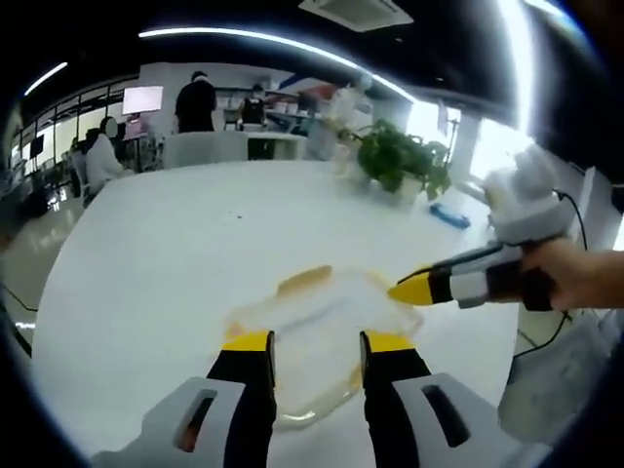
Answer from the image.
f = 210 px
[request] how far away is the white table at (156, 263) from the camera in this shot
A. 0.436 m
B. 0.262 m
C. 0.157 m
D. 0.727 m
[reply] B. 0.262 m
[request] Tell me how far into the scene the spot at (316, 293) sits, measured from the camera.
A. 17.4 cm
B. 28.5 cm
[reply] B. 28.5 cm
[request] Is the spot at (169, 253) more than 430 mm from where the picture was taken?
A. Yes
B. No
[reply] B. No
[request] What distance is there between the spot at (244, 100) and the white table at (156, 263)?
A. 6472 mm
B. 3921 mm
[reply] B. 3921 mm
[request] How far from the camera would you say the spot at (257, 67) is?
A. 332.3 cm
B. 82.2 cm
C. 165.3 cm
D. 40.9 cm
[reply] A. 332.3 cm
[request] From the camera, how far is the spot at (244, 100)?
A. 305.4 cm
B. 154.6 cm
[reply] A. 305.4 cm
